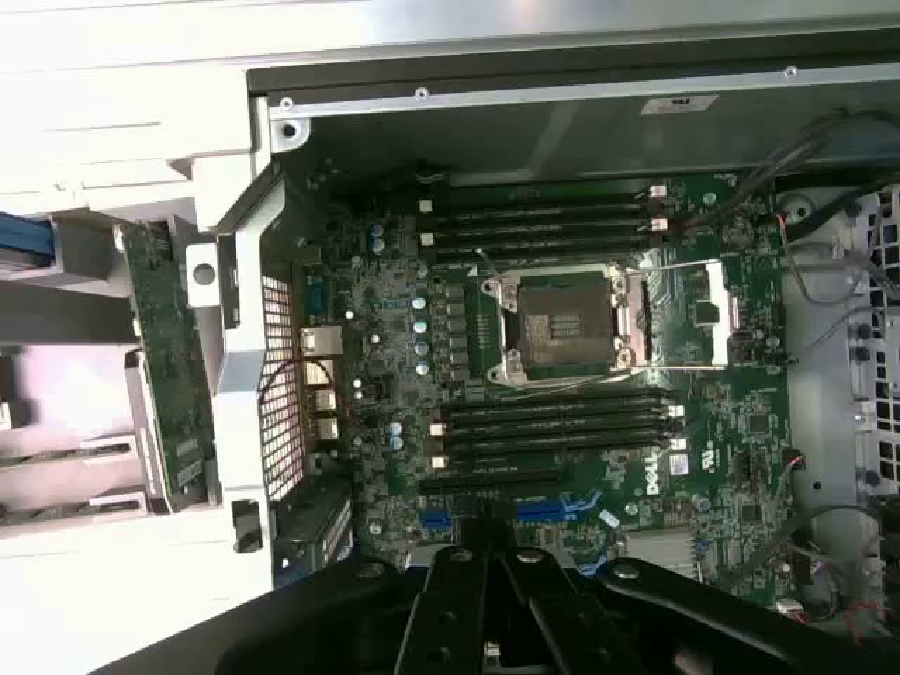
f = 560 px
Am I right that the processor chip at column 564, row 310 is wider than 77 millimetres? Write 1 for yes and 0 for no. 0
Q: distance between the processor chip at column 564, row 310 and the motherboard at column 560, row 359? 31 millimetres
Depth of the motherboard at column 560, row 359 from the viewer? 352 millimetres
